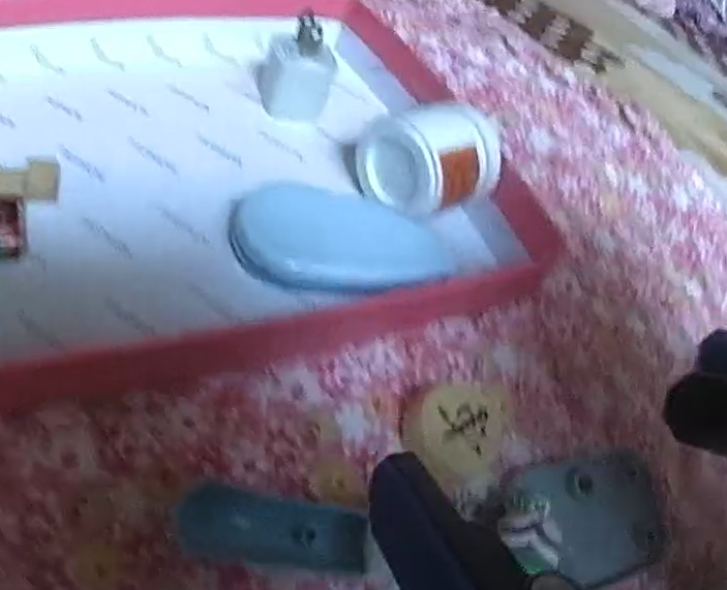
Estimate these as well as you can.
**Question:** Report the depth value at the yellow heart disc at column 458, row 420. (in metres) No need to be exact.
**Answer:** approximately 0.19 m

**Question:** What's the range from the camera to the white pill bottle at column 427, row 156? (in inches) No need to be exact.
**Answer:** approximately 8 in

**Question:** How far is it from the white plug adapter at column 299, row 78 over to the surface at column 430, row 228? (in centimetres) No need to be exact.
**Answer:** approximately 8 cm

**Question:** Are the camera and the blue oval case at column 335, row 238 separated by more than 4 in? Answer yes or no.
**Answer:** yes

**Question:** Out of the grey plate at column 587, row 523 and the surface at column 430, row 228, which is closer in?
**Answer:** the grey plate at column 587, row 523

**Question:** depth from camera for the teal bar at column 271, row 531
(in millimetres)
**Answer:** approximately 140 mm

